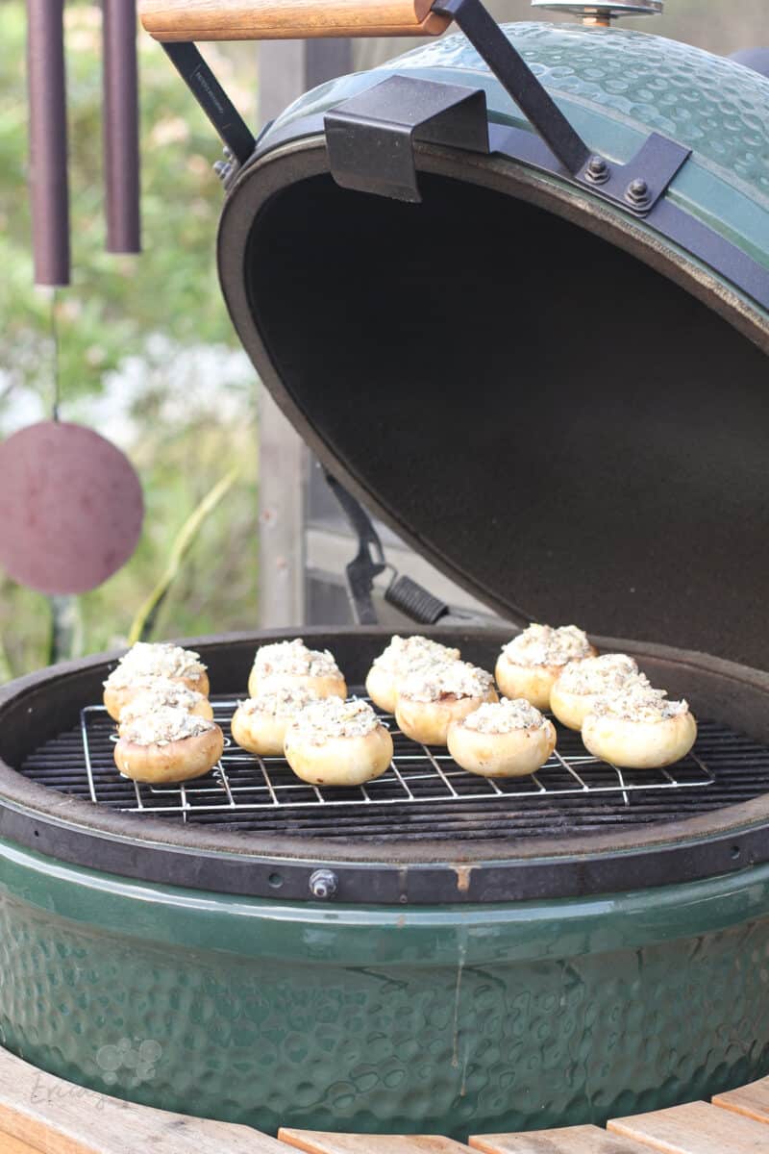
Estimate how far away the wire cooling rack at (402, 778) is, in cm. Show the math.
Edges: (86, 775), (698, 759)
True span ≈ 35.5 cm
Span in the image = √((698 - 86)² + (775 - 759)²) = 612 px
Focal length ≈ 2900 px
Distance from the camera = focal length · true span / span in the image = 2900 · 35.5 / 612 = 168.2 cm
